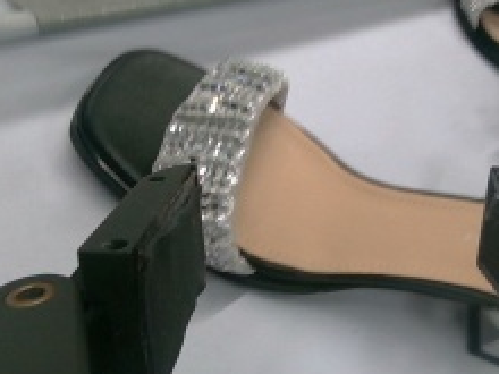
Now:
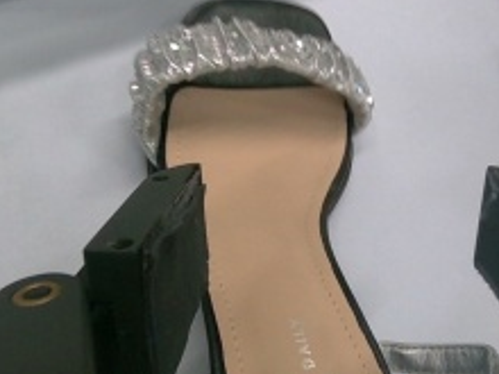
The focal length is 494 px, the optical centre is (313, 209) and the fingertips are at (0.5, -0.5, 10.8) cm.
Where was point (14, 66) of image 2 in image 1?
[23, 104]
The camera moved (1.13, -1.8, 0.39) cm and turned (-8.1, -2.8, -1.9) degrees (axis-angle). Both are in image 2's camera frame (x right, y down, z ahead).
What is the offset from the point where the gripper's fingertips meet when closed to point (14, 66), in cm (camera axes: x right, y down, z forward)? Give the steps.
In image 1: (23, 104)
Lens distortion: small
Without the rotation = (23, 104) rotated by (8.1, 2.8, 1.9) degrees = (48, 23)
Shift in y = 23 − 66 = -43 px
Pixels from centre = 23 − 209 = -186 px
Depth = (focal length × move down − pixels from centre × move ahead) ÷ shift = (494 × (-1.8) − (-186) × 0.39) ÷ (-43) = (-889.2 − (-72.54)) ÷ (-43) = -816.66 ÷ (-43) = 19.0 cm
Right of the camera = (x − centre x) × depth ÷ focal length = (14 − 313) × 19.0 ÷ 494 = -11.5 cm
Down from the camera = (y − centre y) × depth ÷ focal length = (66 − 209) × 19.0 ÷ 494 = -5.5 cm
Offset = (right, down, depth) − fingertips = (-11.5, -5.5, 19.0) − (0.5, -0.5, 10.8) = (-12.0, -5.0, 8.2) cm
Between the fingers? no
